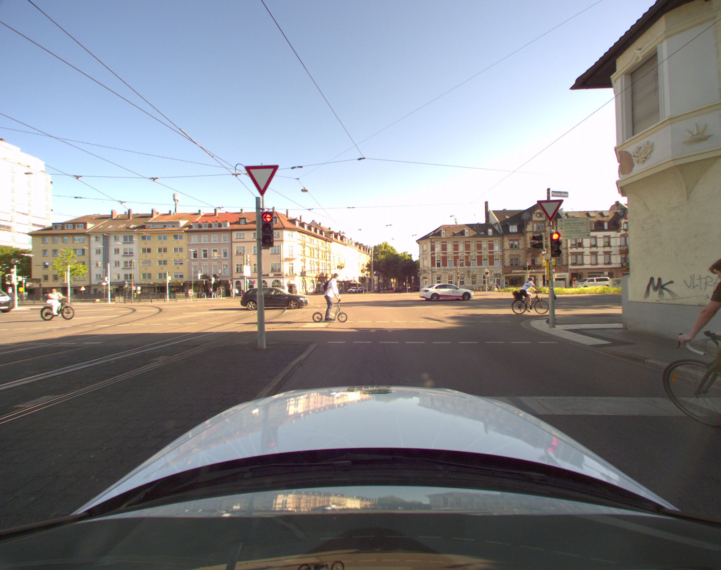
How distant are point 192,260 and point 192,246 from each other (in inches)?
117

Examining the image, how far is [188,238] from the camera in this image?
192 feet

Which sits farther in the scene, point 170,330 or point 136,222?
point 136,222

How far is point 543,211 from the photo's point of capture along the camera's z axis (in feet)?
29.7

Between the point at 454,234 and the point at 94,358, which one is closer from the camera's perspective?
the point at 94,358

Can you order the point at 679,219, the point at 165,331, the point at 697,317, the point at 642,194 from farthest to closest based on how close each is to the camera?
the point at 165,331, the point at 642,194, the point at 679,219, the point at 697,317

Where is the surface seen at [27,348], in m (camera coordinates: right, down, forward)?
(-8.66, 1.64, 6.91)

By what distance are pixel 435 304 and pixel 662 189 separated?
12675mm

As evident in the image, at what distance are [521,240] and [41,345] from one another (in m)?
65.8

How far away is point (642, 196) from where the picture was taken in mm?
6999

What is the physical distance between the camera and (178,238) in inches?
2420

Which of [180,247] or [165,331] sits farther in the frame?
[180,247]

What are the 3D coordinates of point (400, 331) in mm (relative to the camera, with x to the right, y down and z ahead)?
(1086, 1509, 8507)

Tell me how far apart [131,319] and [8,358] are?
8349mm

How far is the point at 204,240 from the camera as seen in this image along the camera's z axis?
192 feet

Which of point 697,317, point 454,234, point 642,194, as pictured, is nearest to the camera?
point 697,317

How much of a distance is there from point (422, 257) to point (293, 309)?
151 feet

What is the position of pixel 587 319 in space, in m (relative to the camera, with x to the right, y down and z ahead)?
(8.19, 1.32, 9.95)

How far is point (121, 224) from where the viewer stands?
60672mm

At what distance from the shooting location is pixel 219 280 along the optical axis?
189ft

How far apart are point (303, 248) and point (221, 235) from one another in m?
17.6

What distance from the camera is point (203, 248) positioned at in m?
58.3

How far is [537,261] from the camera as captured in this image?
56604mm
